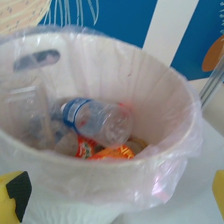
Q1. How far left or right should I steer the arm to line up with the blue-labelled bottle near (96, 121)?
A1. 36 millimetres left.

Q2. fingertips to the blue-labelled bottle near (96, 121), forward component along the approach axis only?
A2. 182 millimetres.

